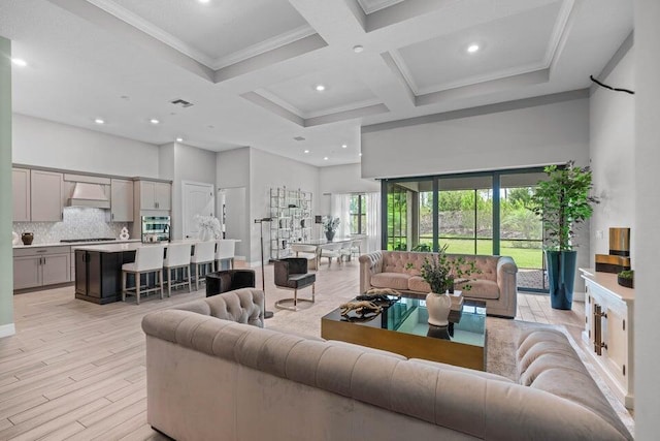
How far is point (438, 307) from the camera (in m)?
2.814
